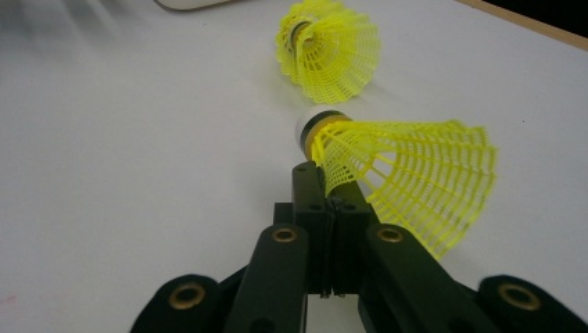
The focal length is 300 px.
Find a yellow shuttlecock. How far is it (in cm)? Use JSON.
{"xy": [327, 40], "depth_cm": 24.0}
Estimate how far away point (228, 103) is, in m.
0.223
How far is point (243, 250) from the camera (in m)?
0.148
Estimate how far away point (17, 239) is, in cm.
14.6
